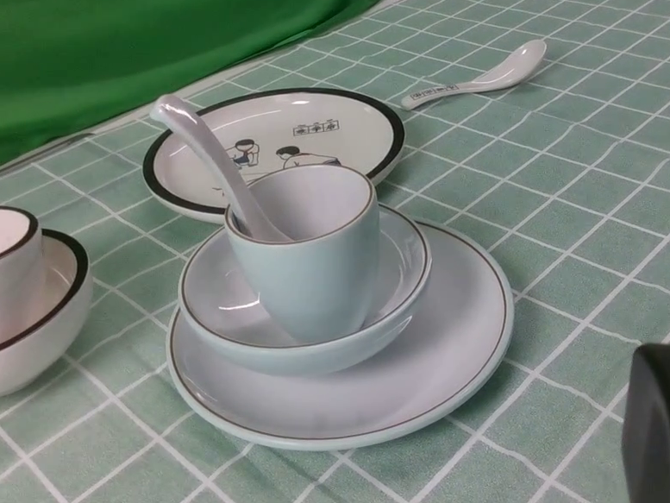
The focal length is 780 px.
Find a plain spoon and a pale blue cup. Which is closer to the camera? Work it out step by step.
Plain spoon: at (520, 63), depth ≈ 66.5 cm
Pale blue cup: at (309, 274), depth ≈ 35.2 cm
Comparison: 35.2 < 66.5
Closer to the camera: pale blue cup
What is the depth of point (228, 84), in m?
0.732
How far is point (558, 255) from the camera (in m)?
0.467
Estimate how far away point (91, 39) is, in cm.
66.0
